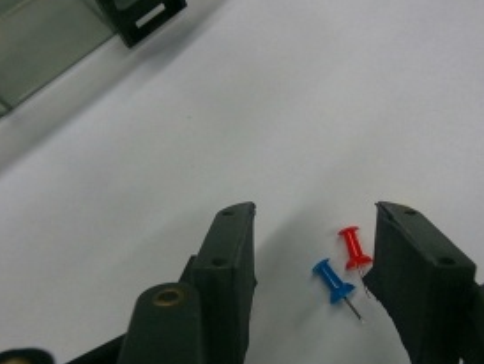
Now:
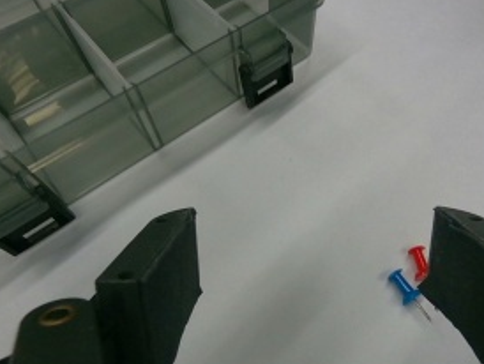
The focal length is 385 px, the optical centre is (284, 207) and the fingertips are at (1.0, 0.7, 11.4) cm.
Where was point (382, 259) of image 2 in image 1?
[308, 243]
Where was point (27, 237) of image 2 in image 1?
out of view
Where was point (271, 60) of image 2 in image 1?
out of view
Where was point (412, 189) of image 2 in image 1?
[344, 149]
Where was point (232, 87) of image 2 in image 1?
[103, 18]
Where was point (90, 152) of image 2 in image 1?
out of view
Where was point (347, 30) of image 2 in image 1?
out of view
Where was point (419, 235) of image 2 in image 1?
[351, 212]
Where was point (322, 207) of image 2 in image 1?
[231, 179]
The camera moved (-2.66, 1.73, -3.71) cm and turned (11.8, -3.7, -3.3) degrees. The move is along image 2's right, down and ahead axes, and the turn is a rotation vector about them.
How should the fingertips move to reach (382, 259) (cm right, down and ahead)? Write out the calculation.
Match in image 1: (308, 243)
Lens distortion: small
Corrected for the turn = (308, 243) rotated by (-11.8, 3.7, 3.3) degrees = (330, 328)
Shift in y = 328 − 259 = 69 px
Pixels from centre = 328 − 207 = 121 px
Depth = (focal length × move down − pixels from centre × move ahead) ÷ shift = (385 × 1.73 − 121 × (-3.71)) ÷ 69 = (666.05 − (-448.91)) ÷ 69 = 1114.96 ÷ 69 = 16.2 cm
Right of the camera = (x − centre x) × depth ÷ focal length = (382 − 284) × 16.2 ÷ 385 = 4.1 cm
Down from the camera = (y − centre y) × depth ÷ focal length = (259 − 207) × 16.2 ÷ 385 = 2.2 cm
Offset = (right, down, depth) − fingertips = (4.1, 2.2, 16.2) − (1.0, 0.7, 11.4) = (3.1, 1.5, 4.8) cm
Is that point where the fingertips would close? no
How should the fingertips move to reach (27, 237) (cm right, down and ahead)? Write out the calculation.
Match in image 1: out of view, so can't triangulate
Estimated depth ≈ 14.6 cm
Right of the camera ≈ -9.9 cm
Down from the camera ≈ 1.2 cm
Offset = (right, down, depth) − fingertips = (-9.9, 1.2, 14.6) − (1.0, 0.7, 11.4) = (-10.9, 0.5, 3.2) cm
Is that point where the fingertips would close? no
